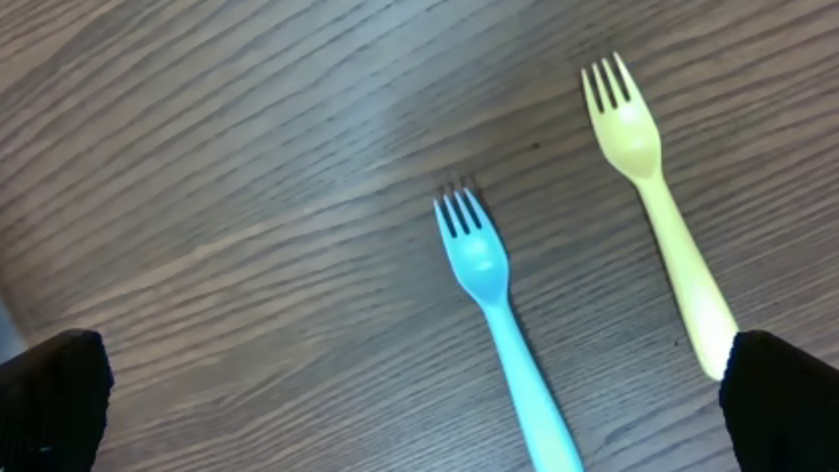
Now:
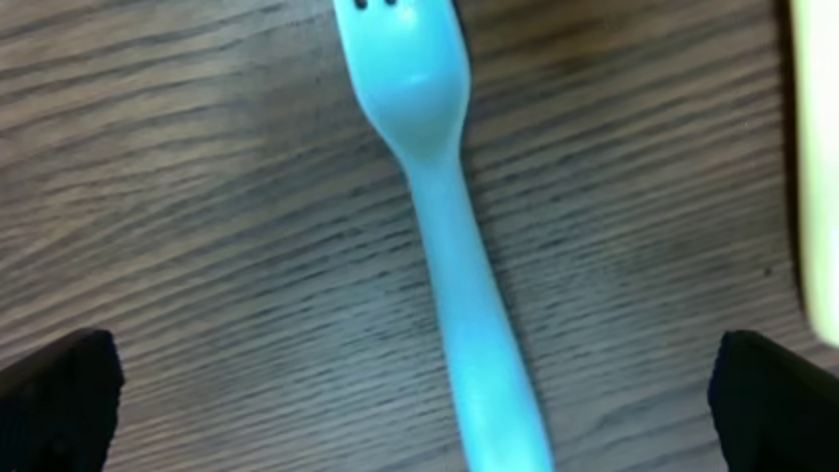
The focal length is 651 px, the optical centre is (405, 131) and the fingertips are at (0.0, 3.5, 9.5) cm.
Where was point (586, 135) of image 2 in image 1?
[568, 283]
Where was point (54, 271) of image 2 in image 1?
[308, 380]
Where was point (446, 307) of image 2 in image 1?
[512, 379]
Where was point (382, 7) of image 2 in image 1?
[464, 235]
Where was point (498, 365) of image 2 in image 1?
[544, 410]
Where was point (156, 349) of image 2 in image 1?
[360, 419]
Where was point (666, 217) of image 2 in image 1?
[617, 319]
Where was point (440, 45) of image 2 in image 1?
[492, 249]
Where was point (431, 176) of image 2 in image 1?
[495, 311]
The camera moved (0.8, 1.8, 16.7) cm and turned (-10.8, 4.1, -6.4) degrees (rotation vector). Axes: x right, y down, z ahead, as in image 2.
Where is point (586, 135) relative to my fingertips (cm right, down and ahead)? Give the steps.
Match in image 1: (568, 283)
Lens distortion: small
With the camera's turn undone = (568, 283) rotated by (10.8, -4.1, 6.4) degrees = (505, 170)
Disparity in x = 505 - 586 = -81 px
Pixels from centre = 505 - 405 = 100 px
Depth = (focal length × move right - pixels from centre × move ahead) / disparity = (651 × 0.8 - 100 × 16.7) / (-81) = (520.8 - 1670) / (-81) = -1149.2 / (-81) = 14.2 cm
Right of the camera = (x - centre x) × depth / focal length = (586 - 405) × 14.2 / 651 = 3.9 cm
Down from the camera = (y - centre y) × depth / focal length = (135 - 131) × 14.2 / 651 = 0.1 cm
Offset = (right, down, depth) - fingertips = (3.9, 0.1, 14.2) - (0.0, 3.5, 9.5) = (3.9, -3.4, 4.7) cm
If I closed now, would that point be between the fingertips? no
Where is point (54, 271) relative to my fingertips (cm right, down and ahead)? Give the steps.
Match in image 1: (308, 380)
Lens distortion: small
With the camera's turn undone = (308, 380) rotated by (10.8, -4.1, 6.4) degrees = (246, 236)
Disparity in x = 246 - 54 = 192 px
Pixels from centre = 246 - 405 = -159 px
Depth = (focal length × move right - pixels from centre × move ahead) / disparity = (651 × 0.8 - (-159) × 16.7) / 192 = (520.8 - (-2655.3)) / 192 = 3176.1 / 192 = 16.5 cm
Right of the camera = (x - centre x) × depth / focal length = (54 - 405) × 16.5 / 651 = -8.9 cm
Down from the camera = (y - centre y) × depth / focal length = (271 - 131) × 16.5 / 651 = 3.5 cm
Offset = (right, down, depth) - fingertips = (-8.9, 3.5, 16.5) - (0.0, 3.5, 9.5) = (-8.9, 0.0, 7.0) cm
If I closed now, would that point be between the fingertips? no
